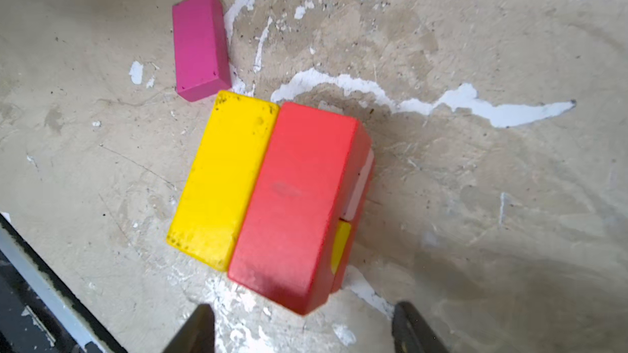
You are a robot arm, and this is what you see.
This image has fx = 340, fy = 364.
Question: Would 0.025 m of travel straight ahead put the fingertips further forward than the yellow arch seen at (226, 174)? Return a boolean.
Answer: False

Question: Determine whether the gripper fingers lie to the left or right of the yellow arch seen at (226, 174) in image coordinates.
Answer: right

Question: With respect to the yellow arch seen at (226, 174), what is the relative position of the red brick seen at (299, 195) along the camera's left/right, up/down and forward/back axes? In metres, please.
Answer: 0.026 right; 0.005 down; 0.011 back

